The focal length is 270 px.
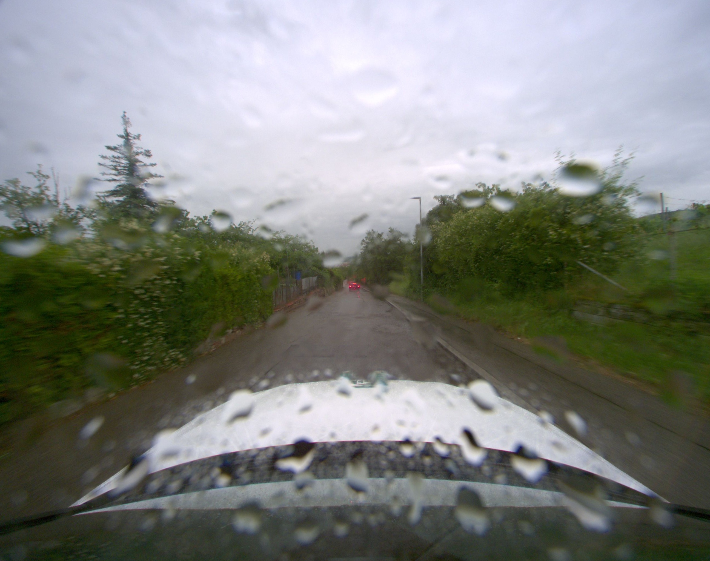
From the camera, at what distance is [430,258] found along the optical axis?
52.6 ft

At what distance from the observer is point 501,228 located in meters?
7.30

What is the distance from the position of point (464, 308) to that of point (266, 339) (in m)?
6.24

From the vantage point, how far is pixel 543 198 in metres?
6.59

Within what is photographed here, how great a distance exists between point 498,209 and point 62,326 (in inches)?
354

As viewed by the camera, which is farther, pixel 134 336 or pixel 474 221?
pixel 474 221

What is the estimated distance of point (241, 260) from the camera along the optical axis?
8.40 m

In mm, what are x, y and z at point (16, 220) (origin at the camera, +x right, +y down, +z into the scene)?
(-12600, -2108, 9729)

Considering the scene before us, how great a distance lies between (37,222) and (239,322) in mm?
9607

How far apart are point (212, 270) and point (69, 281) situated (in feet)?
11.0

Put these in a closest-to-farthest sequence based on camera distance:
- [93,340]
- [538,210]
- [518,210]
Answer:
[93,340] → [538,210] → [518,210]

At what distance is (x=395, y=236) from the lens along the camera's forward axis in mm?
33843

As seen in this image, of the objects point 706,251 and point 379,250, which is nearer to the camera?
point 706,251

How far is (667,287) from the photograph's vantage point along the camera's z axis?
12.8 ft

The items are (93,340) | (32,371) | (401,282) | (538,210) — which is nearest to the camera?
(32,371)

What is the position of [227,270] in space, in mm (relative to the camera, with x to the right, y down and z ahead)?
(-3576, -219, 7151)

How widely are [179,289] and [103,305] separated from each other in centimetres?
131

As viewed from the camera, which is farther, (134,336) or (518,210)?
(518,210)

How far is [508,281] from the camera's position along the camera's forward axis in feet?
26.5

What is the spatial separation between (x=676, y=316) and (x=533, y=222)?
138 inches

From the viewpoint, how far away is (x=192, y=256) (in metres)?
4.90

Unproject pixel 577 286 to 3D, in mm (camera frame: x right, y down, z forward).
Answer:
(4570, 151, 5574)

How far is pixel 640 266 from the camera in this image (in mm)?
6104
